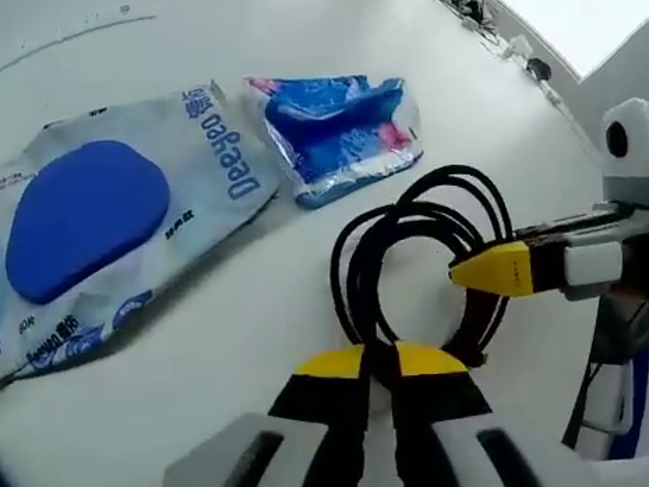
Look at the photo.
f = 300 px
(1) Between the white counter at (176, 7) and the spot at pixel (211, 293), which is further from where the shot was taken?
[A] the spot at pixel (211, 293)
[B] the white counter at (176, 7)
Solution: [B] the white counter at (176, 7)
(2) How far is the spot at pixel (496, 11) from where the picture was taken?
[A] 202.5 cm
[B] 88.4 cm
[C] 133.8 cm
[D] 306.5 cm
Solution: [B] 88.4 cm
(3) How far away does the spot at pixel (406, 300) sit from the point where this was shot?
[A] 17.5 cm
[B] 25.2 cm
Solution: [A] 17.5 cm
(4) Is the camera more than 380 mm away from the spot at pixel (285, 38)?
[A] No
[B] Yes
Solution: [A] No
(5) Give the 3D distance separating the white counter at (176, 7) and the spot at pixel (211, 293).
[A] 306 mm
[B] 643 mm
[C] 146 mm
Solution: [A] 306 mm
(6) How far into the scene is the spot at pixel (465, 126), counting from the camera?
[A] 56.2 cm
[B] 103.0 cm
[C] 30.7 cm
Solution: [C] 30.7 cm
